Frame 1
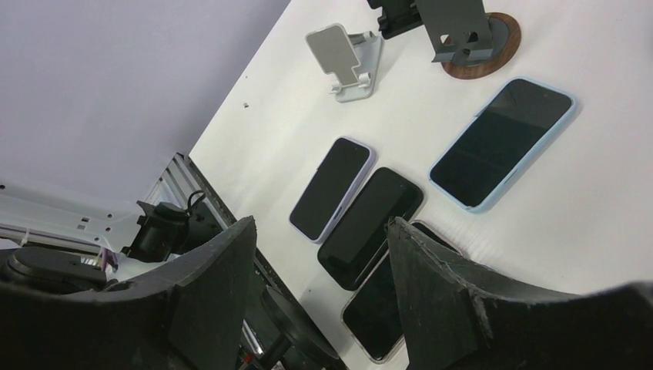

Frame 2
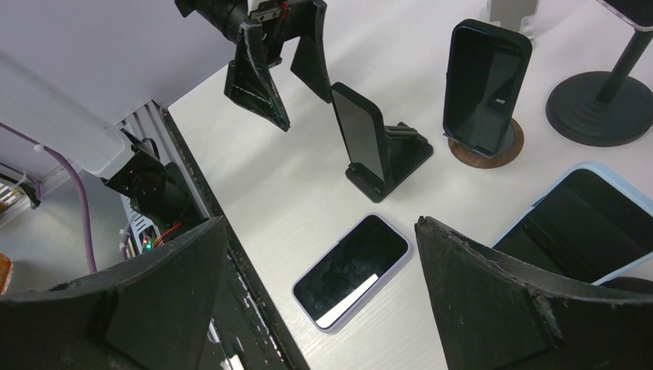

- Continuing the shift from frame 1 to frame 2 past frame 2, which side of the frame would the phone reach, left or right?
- left
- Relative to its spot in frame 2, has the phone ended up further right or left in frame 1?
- right
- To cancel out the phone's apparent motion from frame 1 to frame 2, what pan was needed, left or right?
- left
